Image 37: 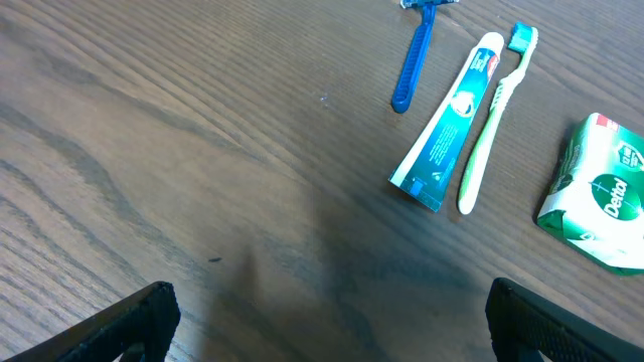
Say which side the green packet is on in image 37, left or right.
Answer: right
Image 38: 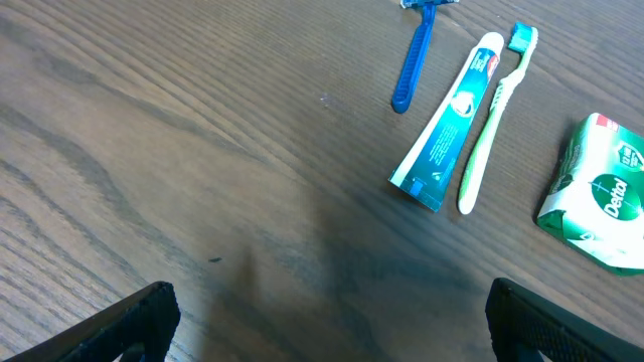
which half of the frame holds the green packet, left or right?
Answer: right
